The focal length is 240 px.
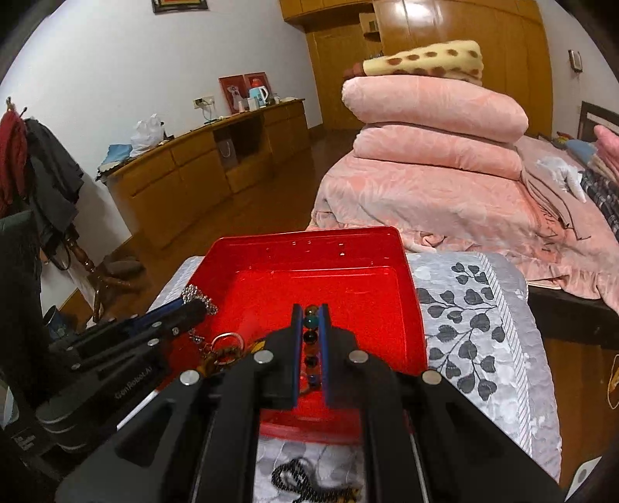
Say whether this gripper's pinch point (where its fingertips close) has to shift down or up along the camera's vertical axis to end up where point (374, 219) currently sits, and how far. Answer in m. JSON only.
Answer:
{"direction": "up", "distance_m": 0.134}

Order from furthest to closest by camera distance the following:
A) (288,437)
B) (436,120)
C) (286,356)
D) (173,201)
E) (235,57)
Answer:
(235,57), (173,201), (436,120), (288,437), (286,356)

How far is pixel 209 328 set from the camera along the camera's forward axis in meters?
0.28

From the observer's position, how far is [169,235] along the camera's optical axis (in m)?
1.40

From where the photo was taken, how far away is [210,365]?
0.725 feet

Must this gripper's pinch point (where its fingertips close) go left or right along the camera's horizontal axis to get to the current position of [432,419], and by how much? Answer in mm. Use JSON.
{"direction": "right", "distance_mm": 33}

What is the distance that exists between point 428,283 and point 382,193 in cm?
41.0

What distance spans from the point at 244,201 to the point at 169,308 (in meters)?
1.69

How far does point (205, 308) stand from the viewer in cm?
16.5

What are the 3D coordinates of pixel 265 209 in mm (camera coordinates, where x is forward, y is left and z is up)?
(1607, 310, 310)

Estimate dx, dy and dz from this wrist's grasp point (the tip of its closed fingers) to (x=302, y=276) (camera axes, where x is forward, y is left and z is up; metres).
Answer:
(0.203, 0.012, 0.005)

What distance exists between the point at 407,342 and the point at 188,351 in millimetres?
244

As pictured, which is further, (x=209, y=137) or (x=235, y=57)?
(x=235, y=57)

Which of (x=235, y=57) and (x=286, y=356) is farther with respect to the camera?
(x=235, y=57)

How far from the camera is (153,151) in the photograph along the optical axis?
1141mm

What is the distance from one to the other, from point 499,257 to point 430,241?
324 mm

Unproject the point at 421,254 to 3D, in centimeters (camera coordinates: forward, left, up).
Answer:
(32.2, -16.3, 0.0)

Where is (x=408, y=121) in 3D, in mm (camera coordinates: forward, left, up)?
(650, -323, 437)

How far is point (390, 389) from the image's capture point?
0.199 ft

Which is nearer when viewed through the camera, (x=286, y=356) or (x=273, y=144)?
(x=286, y=356)

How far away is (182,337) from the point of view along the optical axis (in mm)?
229

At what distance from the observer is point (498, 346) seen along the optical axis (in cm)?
18.6

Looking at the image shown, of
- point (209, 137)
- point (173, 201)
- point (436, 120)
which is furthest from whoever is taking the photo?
point (209, 137)

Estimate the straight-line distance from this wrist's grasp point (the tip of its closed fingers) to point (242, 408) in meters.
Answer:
0.08

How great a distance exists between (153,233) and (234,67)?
78.08 inches

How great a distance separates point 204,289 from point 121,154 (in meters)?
1.61

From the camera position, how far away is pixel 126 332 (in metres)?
0.12
